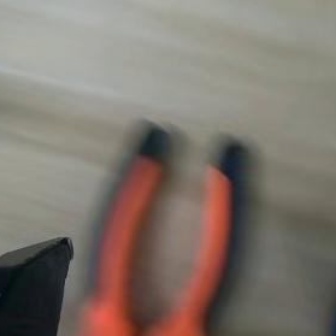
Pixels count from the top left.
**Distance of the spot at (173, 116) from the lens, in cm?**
It's roughly 20.8 centimetres from the lens.

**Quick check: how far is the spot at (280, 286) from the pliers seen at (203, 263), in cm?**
They're about 3.2 centimetres apart.

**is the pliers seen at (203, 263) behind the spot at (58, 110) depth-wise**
No.

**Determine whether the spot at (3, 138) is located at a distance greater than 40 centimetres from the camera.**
No.

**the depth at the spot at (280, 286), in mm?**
That's 176 millimetres.

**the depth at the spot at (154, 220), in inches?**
7.3 inches or so.

